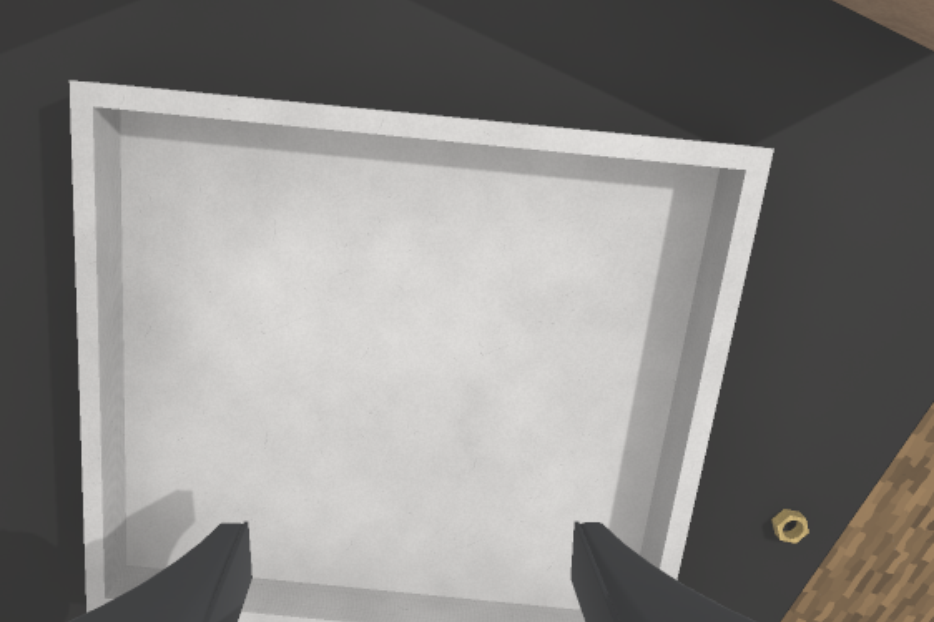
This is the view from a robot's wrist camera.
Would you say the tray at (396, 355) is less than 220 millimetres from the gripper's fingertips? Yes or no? Yes
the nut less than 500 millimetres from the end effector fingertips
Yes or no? Yes
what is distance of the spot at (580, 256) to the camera About 254 millimetres.
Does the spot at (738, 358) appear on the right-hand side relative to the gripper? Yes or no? Yes
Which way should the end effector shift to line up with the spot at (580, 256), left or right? From what I can see, right.
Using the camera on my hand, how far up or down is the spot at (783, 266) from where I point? Nudge it 22 millimetres up.
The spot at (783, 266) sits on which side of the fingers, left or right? For the spot at (783, 266), it's right.
